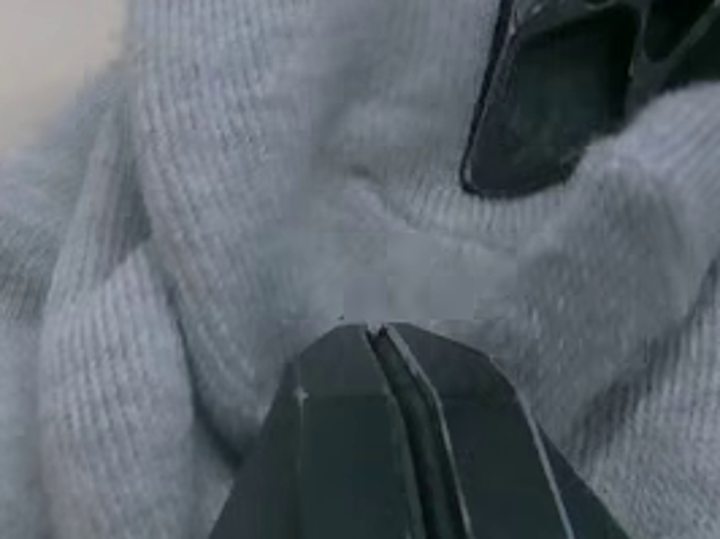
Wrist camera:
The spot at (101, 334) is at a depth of 9.0 centimetres.
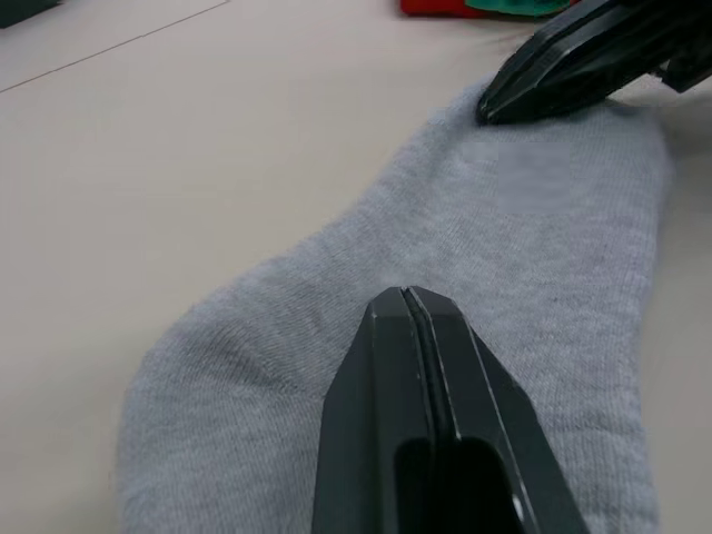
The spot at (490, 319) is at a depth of 9.6 centimetres.
